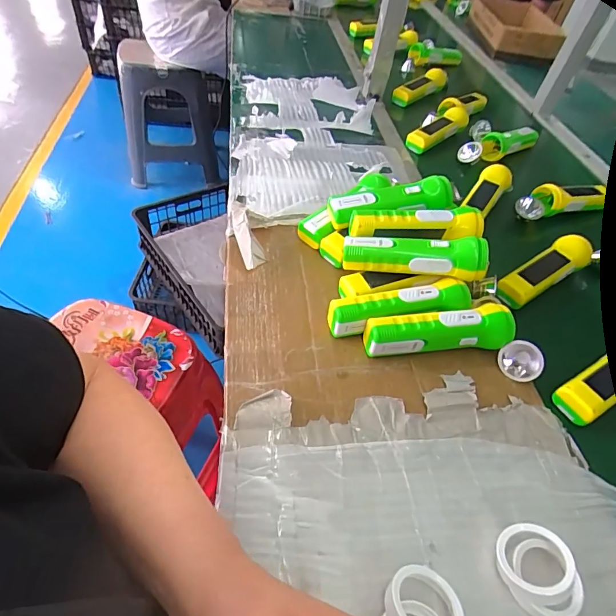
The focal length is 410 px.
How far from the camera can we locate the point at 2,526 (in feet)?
0.55

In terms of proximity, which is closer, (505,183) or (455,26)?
(505,183)

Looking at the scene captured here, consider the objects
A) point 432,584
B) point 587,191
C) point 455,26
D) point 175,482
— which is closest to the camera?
point 175,482

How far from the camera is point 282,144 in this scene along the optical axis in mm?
659

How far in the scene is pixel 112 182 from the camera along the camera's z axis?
1659 millimetres

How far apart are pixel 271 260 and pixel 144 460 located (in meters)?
0.30

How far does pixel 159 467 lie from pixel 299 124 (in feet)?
2.05

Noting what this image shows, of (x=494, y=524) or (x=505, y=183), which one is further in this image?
(x=505, y=183)

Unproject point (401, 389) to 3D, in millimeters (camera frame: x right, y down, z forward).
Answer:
(95, 82, 416)

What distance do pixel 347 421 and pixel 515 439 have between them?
0.16m

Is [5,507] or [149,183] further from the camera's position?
[149,183]

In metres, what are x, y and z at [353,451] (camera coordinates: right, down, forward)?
(0.041, 0.130, 0.372)

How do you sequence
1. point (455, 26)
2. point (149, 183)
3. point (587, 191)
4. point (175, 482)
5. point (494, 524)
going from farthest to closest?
point (149, 183)
point (455, 26)
point (587, 191)
point (494, 524)
point (175, 482)

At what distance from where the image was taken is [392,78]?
0.89 meters

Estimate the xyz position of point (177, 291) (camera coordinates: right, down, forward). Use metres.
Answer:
(-0.374, -0.047, 1.177)

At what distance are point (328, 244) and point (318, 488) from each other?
0.945ft

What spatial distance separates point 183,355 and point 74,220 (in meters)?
1.44

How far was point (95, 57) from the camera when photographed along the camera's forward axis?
1609 mm

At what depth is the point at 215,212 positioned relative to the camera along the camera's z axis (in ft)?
4.57

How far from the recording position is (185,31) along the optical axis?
108.1 cm

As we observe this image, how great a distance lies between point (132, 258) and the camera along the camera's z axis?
1752 millimetres

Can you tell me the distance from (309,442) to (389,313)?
0.512ft

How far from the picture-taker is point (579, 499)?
350 millimetres
